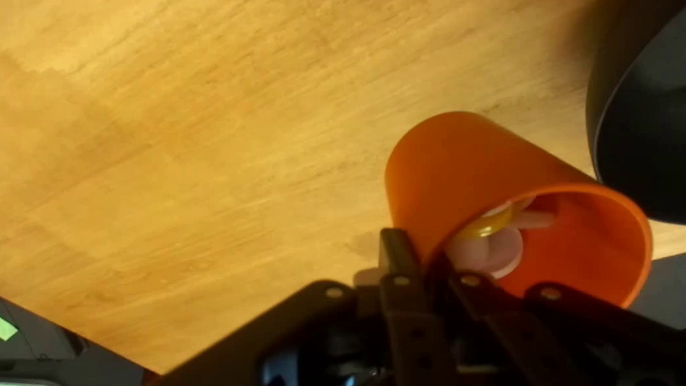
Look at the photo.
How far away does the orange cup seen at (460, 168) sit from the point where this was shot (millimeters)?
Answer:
About 162 millimeters.
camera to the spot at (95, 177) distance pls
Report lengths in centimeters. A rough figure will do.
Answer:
35 centimeters, roughly.
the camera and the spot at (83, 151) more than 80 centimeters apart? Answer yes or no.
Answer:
no
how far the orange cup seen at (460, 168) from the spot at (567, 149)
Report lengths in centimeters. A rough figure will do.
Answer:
Approximately 20 centimeters.
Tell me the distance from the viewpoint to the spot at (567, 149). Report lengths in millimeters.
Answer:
It's about 326 millimeters away.
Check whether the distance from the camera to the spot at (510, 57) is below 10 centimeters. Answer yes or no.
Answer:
no
